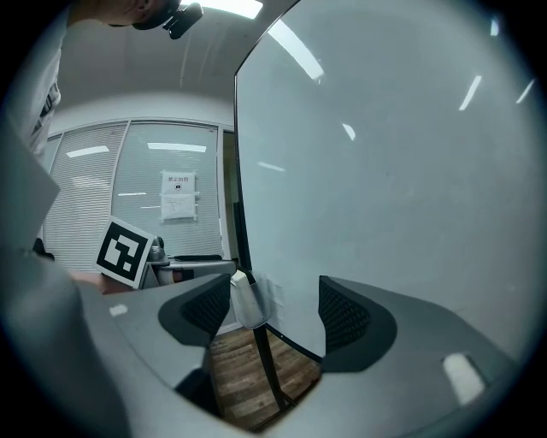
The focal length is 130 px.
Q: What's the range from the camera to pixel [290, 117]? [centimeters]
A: 17.7 centimeters from the camera.
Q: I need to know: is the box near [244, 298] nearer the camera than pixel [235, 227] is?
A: Yep.
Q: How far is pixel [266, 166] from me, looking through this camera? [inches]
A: About 9.1 inches.
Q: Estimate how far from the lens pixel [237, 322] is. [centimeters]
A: About 117.3 centimeters.
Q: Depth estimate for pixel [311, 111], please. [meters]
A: 0.146 meters from the camera.
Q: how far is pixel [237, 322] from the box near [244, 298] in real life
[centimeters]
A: The distance is about 144.7 centimeters.
